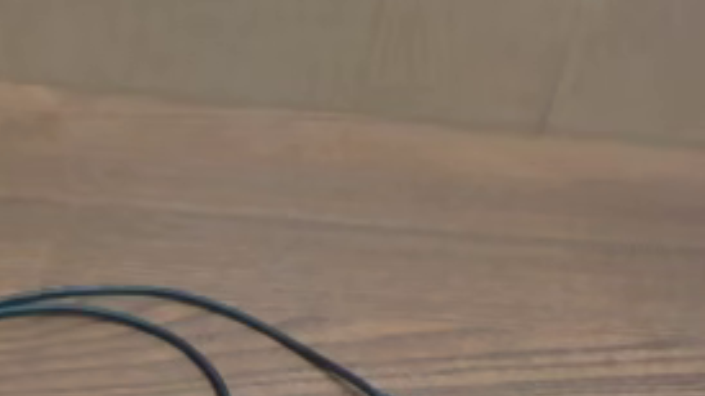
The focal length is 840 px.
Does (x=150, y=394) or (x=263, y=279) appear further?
(x=263, y=279)

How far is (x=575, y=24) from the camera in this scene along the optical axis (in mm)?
650

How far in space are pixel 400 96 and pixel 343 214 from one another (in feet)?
0.568

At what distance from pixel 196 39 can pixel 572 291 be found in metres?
0.308

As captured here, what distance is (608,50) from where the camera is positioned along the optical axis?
0.666 m

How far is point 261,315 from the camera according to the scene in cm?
40.3

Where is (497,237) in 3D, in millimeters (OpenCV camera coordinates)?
(83, 24, 518)

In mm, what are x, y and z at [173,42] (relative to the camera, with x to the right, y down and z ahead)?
(-131, -113, 597)

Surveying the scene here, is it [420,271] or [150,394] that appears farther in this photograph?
[420,271]

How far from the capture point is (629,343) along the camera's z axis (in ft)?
1.466

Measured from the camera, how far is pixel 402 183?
0.556 m

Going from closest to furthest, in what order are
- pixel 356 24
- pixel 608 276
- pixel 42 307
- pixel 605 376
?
pixel 42 307 → pixel 605 376 → pixel 608 276 → pixel 356 24

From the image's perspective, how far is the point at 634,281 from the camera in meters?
0.504

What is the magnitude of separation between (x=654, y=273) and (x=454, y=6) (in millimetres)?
234

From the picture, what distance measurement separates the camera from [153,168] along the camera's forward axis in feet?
1.671

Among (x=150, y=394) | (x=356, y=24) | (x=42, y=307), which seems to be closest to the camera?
(x=150, y=394)

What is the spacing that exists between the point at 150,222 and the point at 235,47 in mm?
197

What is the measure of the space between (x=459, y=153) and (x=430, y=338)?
8.88 inches

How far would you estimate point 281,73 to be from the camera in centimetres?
62.4

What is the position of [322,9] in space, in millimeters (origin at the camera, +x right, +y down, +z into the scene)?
(-24, -135, 607)

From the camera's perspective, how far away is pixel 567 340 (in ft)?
1.436

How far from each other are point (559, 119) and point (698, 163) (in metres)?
0.105

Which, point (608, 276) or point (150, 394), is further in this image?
point (608, 276)
